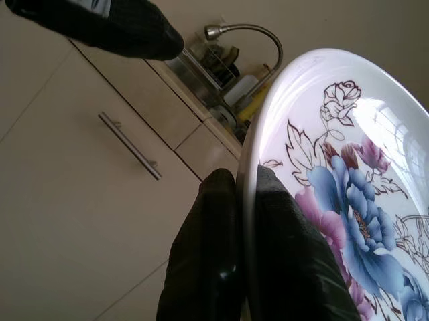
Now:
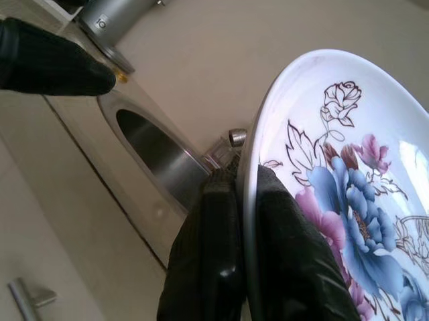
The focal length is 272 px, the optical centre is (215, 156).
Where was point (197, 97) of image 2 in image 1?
out of view
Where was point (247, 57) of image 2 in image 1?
out of view
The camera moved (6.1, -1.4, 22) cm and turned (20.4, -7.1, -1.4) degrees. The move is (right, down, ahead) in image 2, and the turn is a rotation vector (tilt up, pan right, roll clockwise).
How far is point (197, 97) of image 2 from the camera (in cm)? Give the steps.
In image 1: out of view, so can't triangulate
Depth ≈ 89.8 cm
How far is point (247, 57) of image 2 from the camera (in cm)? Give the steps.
In image 1: out of view, so can't triangulate
Depth ≈ 87.5 cm
